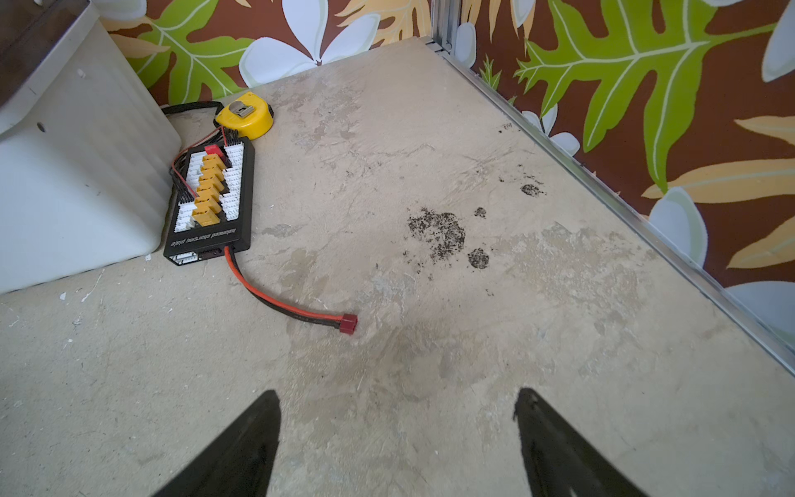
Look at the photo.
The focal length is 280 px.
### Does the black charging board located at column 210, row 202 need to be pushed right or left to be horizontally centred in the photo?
right

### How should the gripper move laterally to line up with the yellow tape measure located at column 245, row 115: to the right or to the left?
left

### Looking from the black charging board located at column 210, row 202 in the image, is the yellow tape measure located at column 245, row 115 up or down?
up

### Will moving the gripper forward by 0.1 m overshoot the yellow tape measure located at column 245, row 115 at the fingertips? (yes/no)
no

